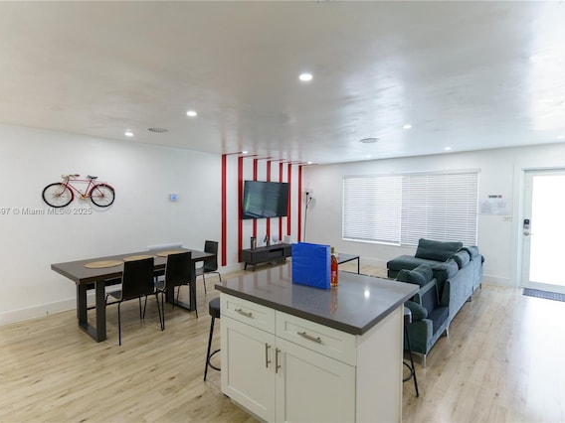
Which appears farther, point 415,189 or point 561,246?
point 415,189

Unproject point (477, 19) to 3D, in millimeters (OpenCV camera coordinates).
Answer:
(991, -977, 1584)

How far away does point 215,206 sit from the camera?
6.29 metres

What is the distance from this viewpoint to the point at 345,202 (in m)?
7.78

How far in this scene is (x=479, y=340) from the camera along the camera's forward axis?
11.4 ft

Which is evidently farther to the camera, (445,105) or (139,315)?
(139,315)

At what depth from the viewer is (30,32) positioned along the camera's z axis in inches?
68.1

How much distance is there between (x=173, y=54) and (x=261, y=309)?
1732 millimetres

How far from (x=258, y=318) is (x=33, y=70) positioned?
2368mm

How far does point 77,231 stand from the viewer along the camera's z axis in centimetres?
448

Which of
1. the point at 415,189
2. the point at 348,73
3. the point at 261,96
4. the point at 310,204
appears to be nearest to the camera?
the point at 348,73

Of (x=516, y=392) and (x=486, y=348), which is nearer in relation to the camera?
(x=516, y=392)

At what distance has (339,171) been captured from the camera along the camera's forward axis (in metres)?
7.77

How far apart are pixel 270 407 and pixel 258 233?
5.26 metres

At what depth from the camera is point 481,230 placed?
5782 millimetres

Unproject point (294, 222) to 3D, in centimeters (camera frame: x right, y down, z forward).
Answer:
(33, 30, 830)

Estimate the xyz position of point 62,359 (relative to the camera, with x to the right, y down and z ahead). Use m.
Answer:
(-2.15, 1.45, 3.05)

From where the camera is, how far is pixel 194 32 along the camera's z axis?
67.8 inches

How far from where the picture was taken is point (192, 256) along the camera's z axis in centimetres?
441

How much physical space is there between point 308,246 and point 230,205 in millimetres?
4478

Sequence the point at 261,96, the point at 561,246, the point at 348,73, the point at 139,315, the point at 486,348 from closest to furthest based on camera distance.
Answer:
the point at 348,73
the point at 261,96
the point at 486,348
the point at 139,315
the point at 561,246

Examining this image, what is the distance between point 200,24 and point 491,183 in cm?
582

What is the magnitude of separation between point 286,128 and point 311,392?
9.94 feet
